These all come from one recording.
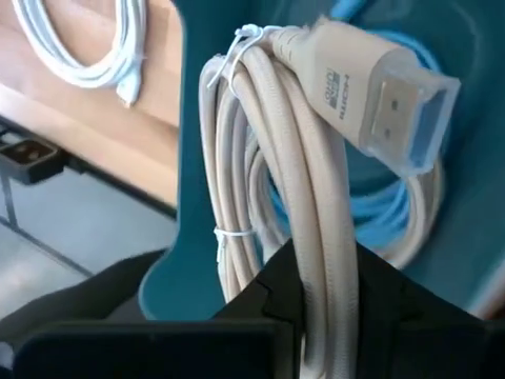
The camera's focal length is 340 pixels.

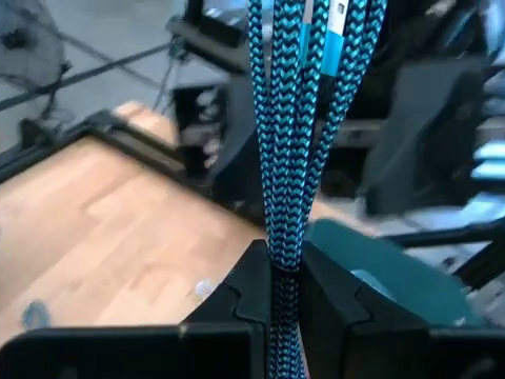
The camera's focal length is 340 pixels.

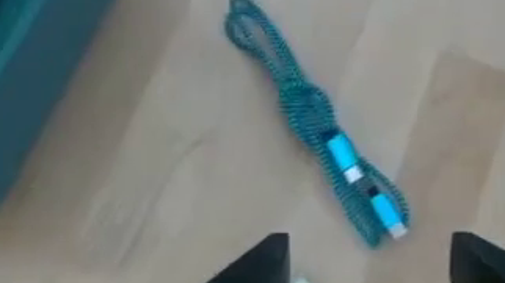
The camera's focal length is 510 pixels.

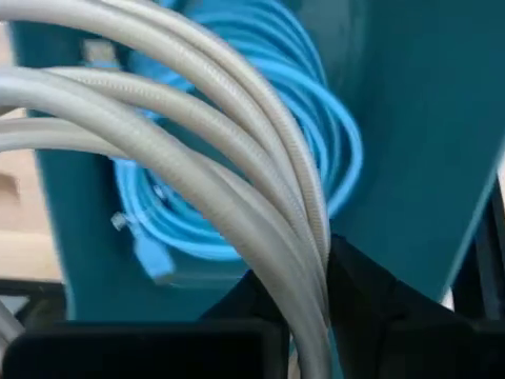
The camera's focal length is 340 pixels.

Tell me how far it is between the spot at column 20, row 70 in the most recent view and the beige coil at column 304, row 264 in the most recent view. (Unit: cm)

7.2 centimeters

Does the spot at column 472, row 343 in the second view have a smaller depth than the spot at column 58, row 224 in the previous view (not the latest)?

yes

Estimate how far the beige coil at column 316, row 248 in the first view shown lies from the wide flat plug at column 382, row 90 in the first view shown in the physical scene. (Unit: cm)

3.6 centimeters

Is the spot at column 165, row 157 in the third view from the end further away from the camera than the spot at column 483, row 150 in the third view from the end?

yes

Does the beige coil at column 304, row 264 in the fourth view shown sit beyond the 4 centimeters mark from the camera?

yes

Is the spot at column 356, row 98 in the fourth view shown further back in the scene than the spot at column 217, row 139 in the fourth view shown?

yes

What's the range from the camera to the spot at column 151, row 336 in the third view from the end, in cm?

3.5 centimeters

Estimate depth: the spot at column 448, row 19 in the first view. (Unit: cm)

17.6 centimeters

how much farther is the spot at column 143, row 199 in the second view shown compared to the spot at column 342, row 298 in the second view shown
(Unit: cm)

52.3 centimeters

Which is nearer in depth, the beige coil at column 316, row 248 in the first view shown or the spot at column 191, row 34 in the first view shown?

the beige coil at column 316, row 248 in the first view shown

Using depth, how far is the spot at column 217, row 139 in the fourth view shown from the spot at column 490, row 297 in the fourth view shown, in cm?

15.8 centimeters

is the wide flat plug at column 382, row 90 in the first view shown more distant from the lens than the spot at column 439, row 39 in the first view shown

no

